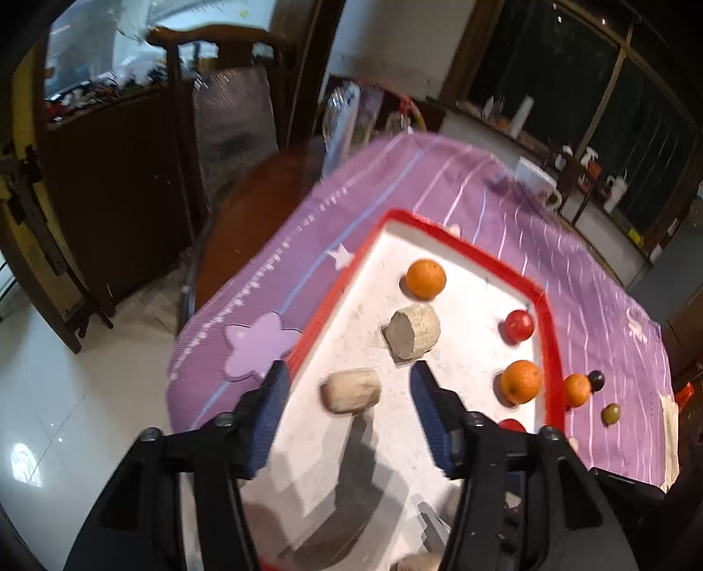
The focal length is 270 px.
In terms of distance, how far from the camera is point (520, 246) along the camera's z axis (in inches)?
13.67

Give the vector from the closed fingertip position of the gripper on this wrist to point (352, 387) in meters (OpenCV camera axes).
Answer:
(0.001, 0.017, 0.015)

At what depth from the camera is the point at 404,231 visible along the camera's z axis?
0.275 m

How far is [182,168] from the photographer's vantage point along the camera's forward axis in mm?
410

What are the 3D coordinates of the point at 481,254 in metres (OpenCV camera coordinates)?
(0.139, -0.044, 0.261)

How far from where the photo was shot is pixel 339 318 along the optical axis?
7.83 inches

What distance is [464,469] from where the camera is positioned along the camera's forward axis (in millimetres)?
62

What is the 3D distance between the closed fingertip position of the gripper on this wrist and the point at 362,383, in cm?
2.4

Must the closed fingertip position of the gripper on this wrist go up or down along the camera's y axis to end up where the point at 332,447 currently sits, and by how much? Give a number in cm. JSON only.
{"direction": "down", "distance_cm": 5.3}

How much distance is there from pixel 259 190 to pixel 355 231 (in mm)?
169

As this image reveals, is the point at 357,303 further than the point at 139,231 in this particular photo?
No

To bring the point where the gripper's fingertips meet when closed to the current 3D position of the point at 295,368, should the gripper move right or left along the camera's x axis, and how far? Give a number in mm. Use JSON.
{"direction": "left", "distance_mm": 31}

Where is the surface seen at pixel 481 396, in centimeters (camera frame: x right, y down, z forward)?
(10.1, 7.8, 18.1)

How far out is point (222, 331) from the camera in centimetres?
19.1

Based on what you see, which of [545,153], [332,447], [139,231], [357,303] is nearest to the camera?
[332,447]

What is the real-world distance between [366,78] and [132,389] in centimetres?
205.7

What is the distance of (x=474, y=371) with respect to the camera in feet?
0.640

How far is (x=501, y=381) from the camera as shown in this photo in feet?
0.605

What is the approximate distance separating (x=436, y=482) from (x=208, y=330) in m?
0.196

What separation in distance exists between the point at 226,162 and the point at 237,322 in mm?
473

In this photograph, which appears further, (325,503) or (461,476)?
(325,503)

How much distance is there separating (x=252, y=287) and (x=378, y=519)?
0.198 m

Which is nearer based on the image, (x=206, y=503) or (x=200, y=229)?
(x=206, y=503)

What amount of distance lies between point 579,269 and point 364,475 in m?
0.539

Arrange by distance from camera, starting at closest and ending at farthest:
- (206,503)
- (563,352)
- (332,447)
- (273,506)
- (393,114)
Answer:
(206,503) < (273,506) < (332,447) < (563,352) < (393,114)

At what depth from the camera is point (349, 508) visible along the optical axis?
116 mm

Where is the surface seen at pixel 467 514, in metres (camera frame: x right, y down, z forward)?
(0.026, 0.049, 0.042)
